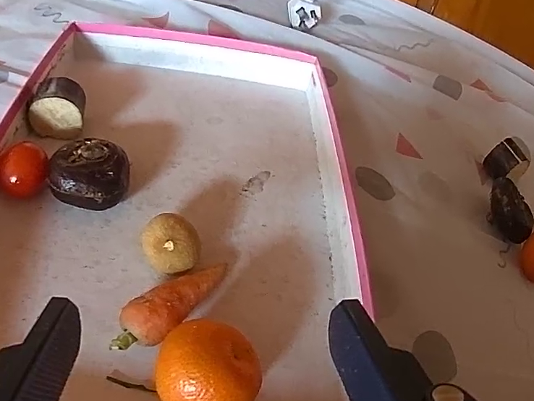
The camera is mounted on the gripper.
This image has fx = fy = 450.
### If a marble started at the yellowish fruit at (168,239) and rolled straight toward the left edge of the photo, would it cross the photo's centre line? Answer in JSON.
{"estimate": "no"}

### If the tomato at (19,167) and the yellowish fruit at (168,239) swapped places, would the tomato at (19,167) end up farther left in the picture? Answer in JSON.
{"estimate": "no"}

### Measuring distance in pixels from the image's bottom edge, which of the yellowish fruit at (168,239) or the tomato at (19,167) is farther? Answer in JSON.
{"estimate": "the tomato"}

